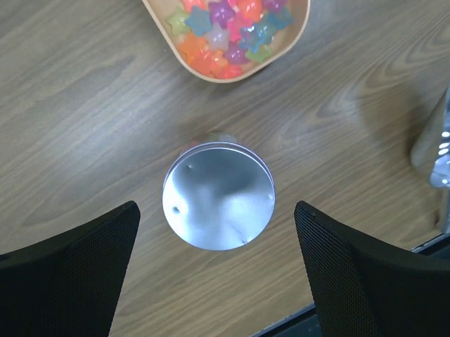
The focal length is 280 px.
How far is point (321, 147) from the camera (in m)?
0.261
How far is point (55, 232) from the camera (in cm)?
26.9
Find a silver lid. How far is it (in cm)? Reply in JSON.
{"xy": [219, 189], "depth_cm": 19.5}
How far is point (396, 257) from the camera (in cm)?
7.2
